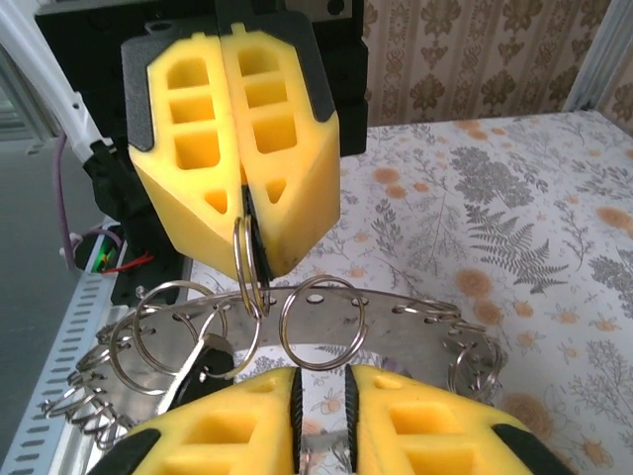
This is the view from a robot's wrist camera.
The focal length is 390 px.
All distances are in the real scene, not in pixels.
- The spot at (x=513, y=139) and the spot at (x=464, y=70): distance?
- 17cm.
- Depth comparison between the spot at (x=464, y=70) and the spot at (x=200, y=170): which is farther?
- The spot at (x=464, y=70).
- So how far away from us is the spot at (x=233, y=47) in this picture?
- 10cm.
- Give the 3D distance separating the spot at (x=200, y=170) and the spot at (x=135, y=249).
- 41cm.
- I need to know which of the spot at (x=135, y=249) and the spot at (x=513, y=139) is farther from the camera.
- The spot at (x=513, y=139).
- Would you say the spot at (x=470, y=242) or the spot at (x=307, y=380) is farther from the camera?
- The spot at (x=470, y=242).
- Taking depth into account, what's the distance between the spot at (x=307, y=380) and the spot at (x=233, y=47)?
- 32cm.
